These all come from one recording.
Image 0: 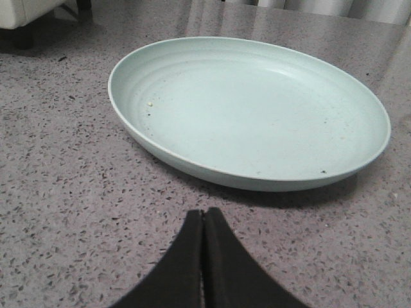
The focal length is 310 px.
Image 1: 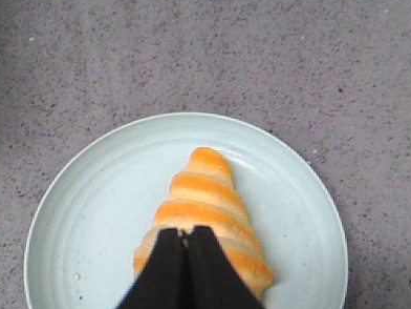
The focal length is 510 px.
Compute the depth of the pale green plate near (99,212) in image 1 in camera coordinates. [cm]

36 centimeters

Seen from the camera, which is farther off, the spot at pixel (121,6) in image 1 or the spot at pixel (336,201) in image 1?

The spot at pixel (121,6) in image 1

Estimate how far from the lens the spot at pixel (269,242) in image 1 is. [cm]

35 centimeters

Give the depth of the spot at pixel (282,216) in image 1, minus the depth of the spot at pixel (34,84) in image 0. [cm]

10 centimeters

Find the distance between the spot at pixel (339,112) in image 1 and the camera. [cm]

41 centimeters

